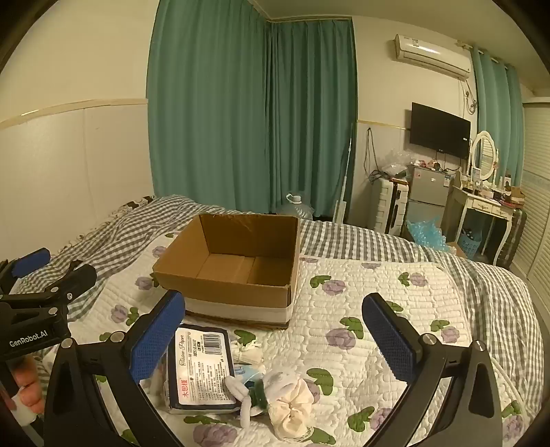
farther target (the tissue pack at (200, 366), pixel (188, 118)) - Pixel (188, 118)
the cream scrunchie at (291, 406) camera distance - 18.2 centimeters
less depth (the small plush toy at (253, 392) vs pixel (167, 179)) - The small plush toy at (253, 392)
